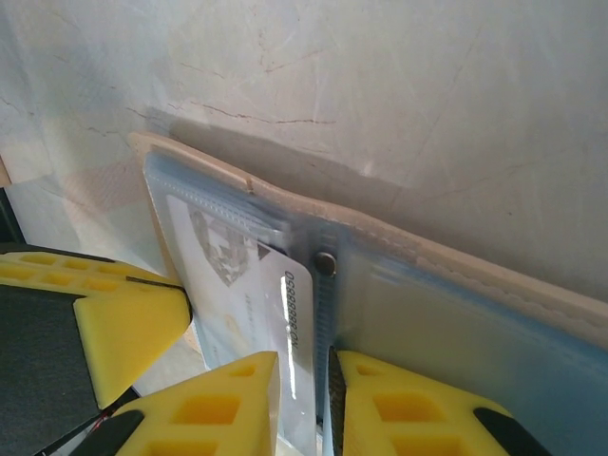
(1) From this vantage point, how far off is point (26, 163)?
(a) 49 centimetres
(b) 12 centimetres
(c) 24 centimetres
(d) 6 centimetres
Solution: c
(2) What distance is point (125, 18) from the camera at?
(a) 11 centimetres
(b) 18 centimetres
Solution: a
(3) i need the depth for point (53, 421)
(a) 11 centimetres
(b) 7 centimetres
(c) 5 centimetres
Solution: a
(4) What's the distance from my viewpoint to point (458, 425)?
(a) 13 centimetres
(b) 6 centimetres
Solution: b
